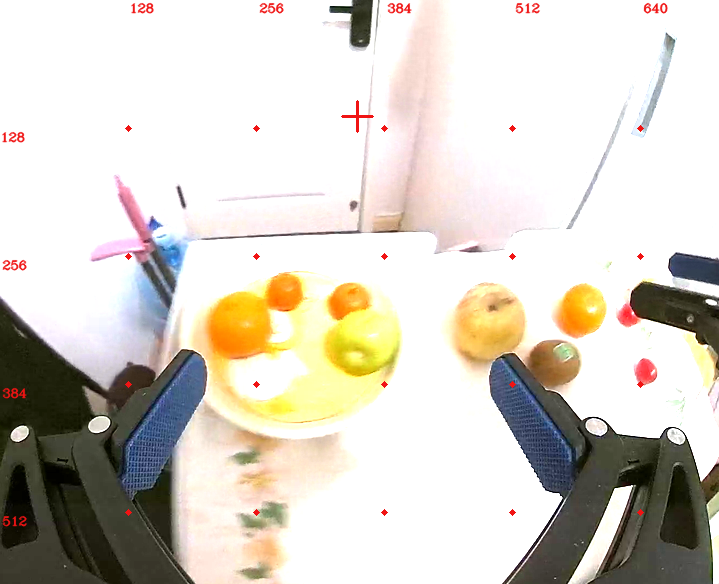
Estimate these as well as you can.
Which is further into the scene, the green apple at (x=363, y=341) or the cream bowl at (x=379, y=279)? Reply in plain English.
The cream bowl is the more distant one.
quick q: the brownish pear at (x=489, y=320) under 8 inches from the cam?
no
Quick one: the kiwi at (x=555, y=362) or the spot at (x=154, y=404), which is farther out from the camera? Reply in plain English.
The kiwi at (x=555, y=362) is deeper.
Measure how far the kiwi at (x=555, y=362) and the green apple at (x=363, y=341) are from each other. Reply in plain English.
Estimated: 7.1 inches.
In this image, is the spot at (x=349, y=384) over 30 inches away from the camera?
no
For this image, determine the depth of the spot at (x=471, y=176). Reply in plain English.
31.5 inches, roughly.
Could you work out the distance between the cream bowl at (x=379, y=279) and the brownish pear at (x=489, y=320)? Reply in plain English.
Around 4.4 inches, point to point.
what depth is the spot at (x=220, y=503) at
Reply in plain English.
Approximately 8.0 inches.
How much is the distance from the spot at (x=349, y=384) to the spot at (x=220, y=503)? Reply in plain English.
About 5.8 inches, straight-line.
